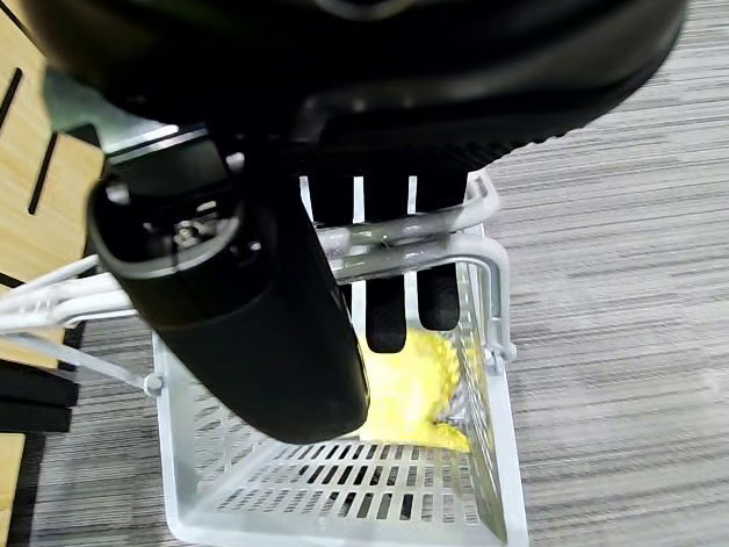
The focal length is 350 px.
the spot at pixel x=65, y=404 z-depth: 59.3 cm
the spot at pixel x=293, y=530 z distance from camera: 25.0 cm
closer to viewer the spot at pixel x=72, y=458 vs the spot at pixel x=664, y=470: the spot at pixel x=664, y=470
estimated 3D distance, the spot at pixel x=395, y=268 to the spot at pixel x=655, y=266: 73.7 cm
